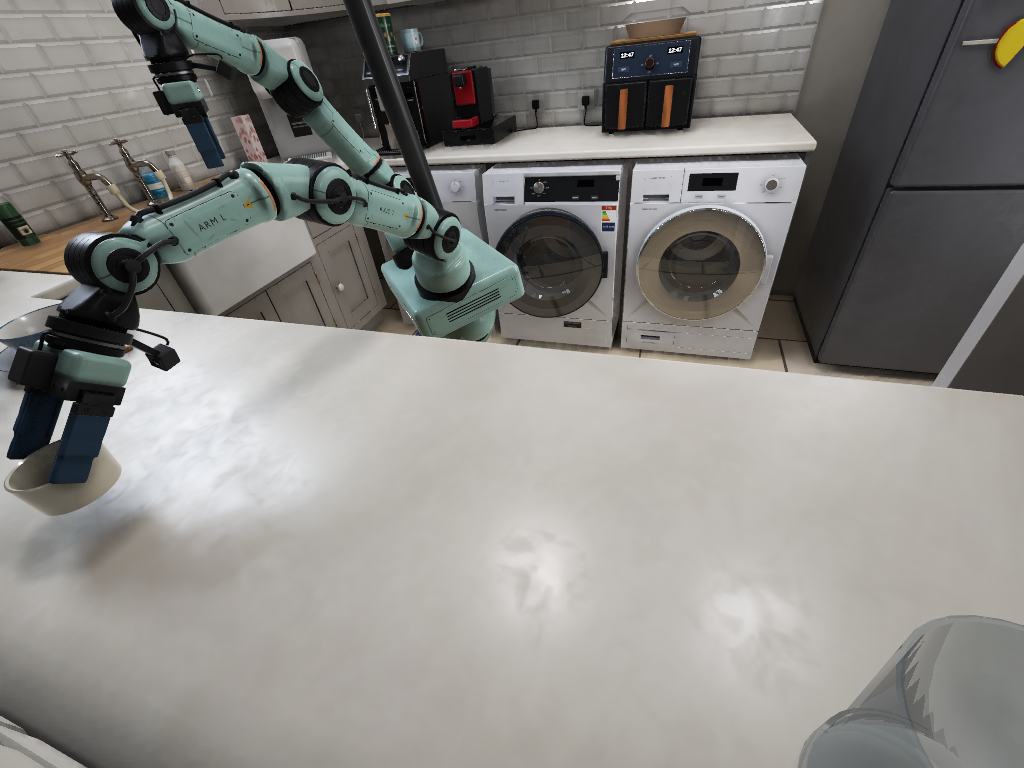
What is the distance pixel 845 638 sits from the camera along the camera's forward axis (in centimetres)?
34.4

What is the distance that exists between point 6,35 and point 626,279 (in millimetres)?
2376

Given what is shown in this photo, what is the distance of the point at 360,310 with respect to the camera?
239.4cm

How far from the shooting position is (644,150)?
1729mm

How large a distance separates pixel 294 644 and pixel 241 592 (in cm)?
8.9

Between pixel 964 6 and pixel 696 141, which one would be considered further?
pixel 696 141

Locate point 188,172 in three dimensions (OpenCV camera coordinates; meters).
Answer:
(-1.521, -0.994, 2.046)

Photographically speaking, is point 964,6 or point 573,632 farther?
point 964,6

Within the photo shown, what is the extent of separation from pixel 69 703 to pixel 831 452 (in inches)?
29.96

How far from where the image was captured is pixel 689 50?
1748mm

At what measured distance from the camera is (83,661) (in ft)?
1.278

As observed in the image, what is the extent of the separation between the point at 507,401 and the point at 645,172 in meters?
1.483

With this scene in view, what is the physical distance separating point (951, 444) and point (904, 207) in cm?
147.5

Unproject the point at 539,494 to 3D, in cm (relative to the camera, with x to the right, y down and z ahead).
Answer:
(3.0, 12.2, 48.1)

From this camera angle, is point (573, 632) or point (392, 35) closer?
point (573, 632)

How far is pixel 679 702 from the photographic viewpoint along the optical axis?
0.323m

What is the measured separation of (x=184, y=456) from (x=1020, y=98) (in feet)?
7.235

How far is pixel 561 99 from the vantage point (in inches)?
87.57

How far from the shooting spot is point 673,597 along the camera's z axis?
38.2 centimetres

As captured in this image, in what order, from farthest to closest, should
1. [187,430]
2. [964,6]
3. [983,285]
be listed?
[983,285] > [964,6] > [187,430]

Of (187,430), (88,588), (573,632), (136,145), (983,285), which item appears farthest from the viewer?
(136,145)

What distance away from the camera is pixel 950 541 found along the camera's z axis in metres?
0.396

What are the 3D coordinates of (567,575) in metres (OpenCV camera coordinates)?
(0.052, 0.179, 0.407)
